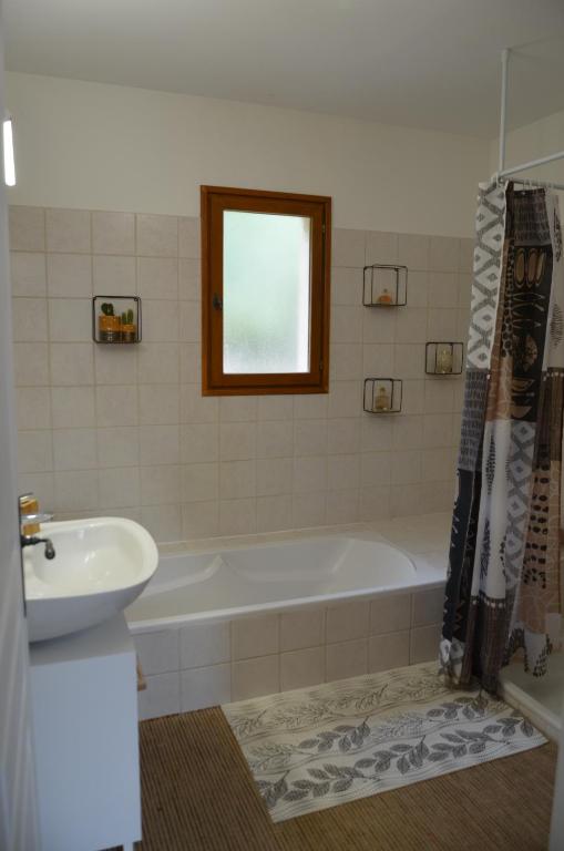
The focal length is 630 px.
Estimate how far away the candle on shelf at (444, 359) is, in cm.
353.5
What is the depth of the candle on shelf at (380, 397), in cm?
343.8
